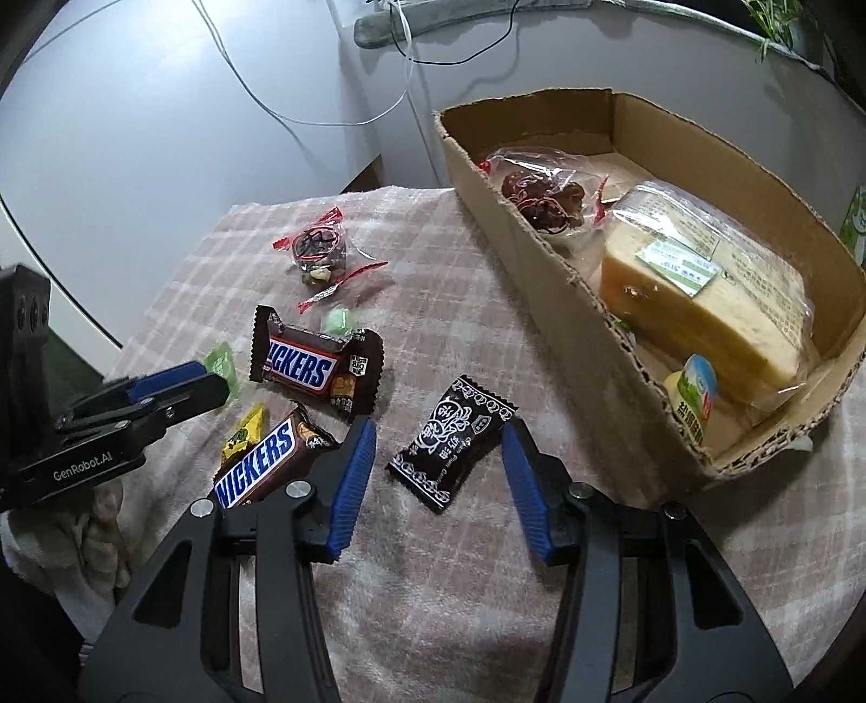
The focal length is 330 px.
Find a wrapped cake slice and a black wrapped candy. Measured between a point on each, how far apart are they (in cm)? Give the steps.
Wrapped cake slice: at (703, 292), depth ~ 9.4 cm
Black wrapped candy: at (449, 449), depth ~ 11.7 cm
Gap in the image plane ~ 11.2 cm
Depth gap = 11.7 - 9.4 = 2.3 cm
Straight-line distance = sqrt(gap in the image plane**2 + depth gap**2) = sqrt(11.2**2 + 2.3**2) = 11.4 cm
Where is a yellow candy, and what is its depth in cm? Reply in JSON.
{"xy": [245, 433], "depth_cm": 13.2}
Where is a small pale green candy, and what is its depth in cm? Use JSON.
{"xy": [338, 322], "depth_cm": 16.5}
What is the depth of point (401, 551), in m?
0.10
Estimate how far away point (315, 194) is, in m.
0.51
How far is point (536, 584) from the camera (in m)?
0.09
